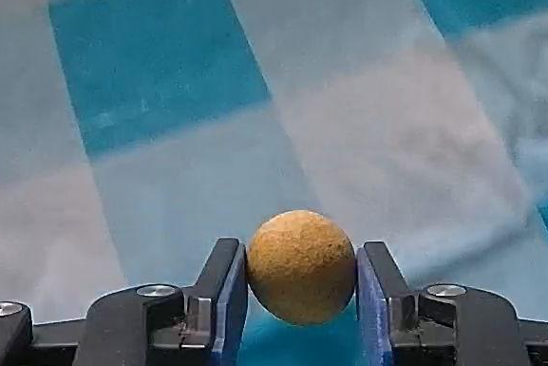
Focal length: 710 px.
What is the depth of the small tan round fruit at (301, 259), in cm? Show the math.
True size: about 2.5 cm
Edges: (301, 210), (301, 325)
Size in pixels = 325 - 210 = 115 px
Depth = focal length * true size / size in pixels = 710 * 2.5 / 115 = 15.4 cm
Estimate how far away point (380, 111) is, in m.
0.207
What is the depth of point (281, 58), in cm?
21.3
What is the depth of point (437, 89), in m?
0.211
